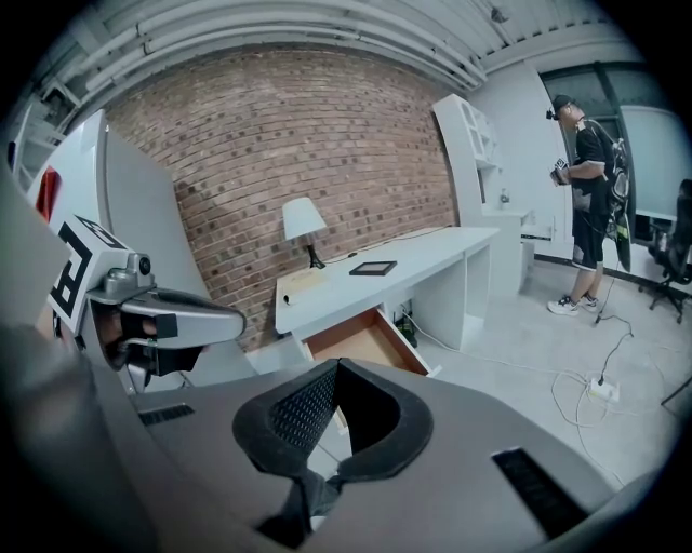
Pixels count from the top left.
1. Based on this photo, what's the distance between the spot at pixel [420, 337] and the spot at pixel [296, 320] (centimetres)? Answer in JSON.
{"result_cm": 104.8}
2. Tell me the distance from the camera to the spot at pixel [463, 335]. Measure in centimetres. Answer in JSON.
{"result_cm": 91.9}
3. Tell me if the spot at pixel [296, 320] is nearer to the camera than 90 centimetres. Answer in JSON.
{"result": true}
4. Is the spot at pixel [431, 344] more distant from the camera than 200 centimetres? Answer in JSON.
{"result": false}
